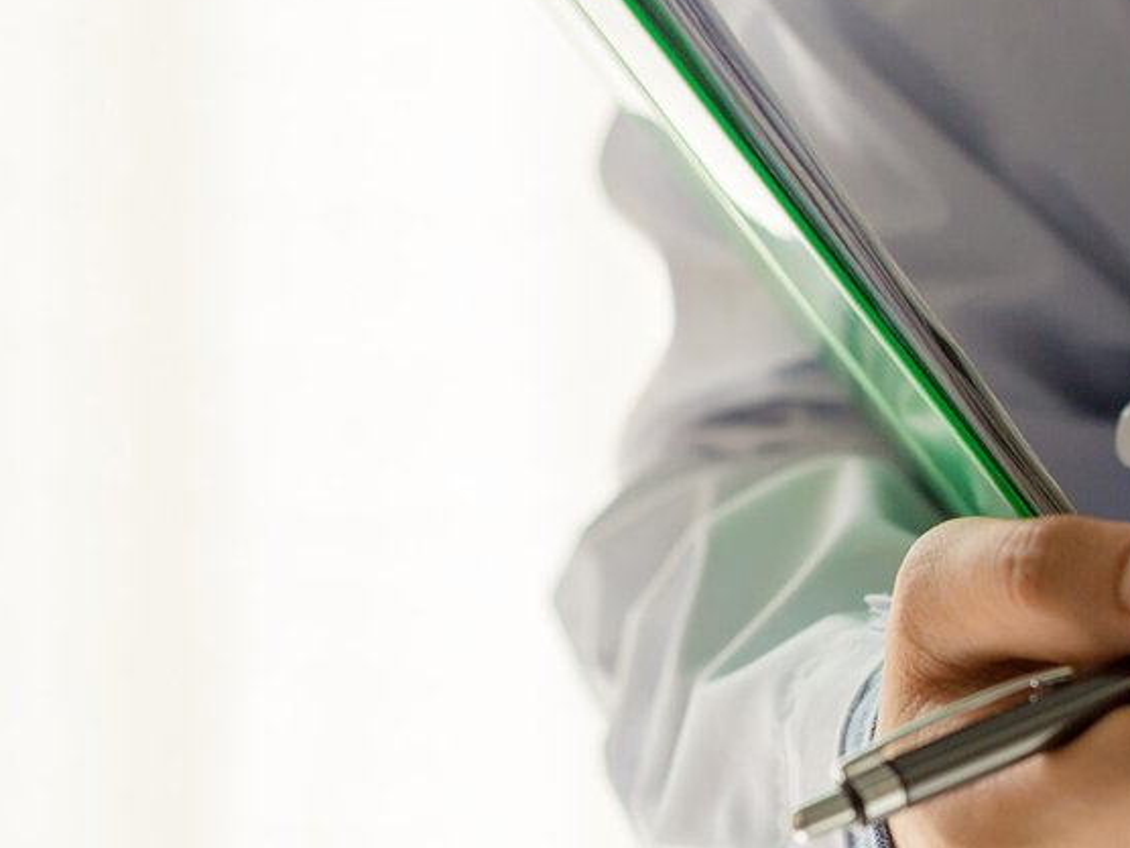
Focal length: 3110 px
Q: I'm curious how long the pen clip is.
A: 38 mm.
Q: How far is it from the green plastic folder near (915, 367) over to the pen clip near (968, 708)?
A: 63 mm.
